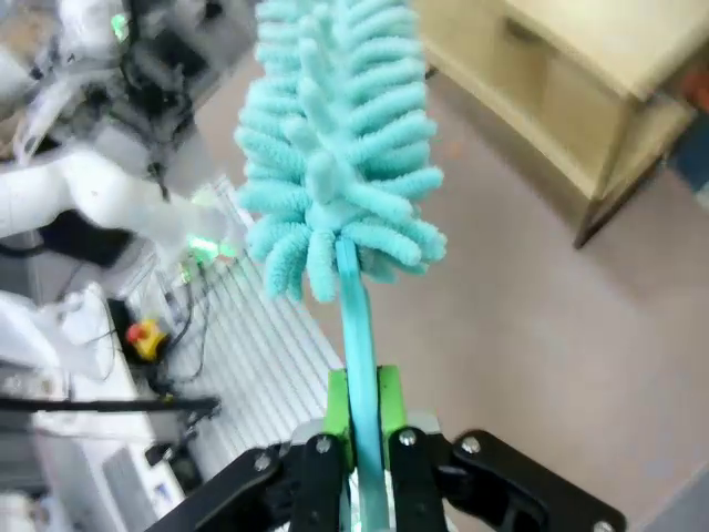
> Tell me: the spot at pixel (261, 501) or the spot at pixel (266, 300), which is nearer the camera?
It looks like the spot at pixel (261, 501) is nearer.
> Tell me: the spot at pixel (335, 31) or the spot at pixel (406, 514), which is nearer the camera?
It looks like the spot at pixel (406, 514) is nearer.
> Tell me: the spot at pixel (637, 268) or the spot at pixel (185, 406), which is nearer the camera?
It looks like the spot at pixel (637, 268) is nearer.
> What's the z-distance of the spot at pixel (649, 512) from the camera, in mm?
Maybe 375 mm.
